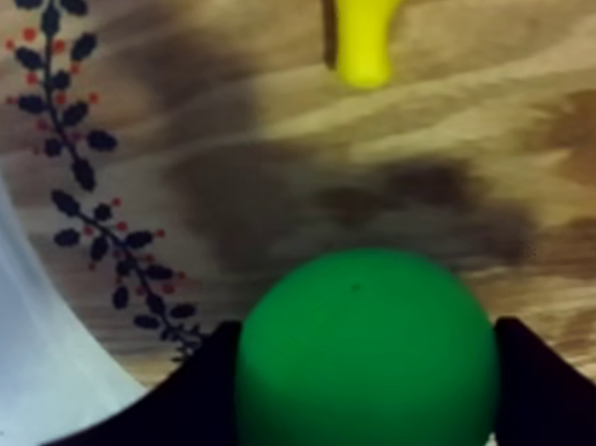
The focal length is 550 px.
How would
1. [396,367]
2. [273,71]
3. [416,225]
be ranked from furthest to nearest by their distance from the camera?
[416,225]
[273,71]
[396,367]

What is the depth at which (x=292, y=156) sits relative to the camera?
0.472 feet

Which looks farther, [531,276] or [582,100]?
[531,276]

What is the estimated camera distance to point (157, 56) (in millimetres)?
126

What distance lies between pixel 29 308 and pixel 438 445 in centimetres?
13.8

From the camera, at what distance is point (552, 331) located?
174 mm

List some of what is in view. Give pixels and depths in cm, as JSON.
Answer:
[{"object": "pear", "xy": [366, 367], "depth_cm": 10.9}]

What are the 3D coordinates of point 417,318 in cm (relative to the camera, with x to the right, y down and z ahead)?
(2.5, 2.0, 11.4)

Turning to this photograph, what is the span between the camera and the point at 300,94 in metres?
0.136

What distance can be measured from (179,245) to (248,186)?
26mm

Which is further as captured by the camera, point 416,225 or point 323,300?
point 416,225

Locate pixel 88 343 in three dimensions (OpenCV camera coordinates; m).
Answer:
(-0.073, 0.040, 0.177)

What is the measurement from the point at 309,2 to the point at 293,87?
2.2 cm

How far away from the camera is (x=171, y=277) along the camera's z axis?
155 mm

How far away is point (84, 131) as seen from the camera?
0.132 meters

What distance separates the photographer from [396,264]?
123mm

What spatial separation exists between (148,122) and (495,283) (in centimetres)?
11.3

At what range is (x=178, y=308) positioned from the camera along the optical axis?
6.31 inches
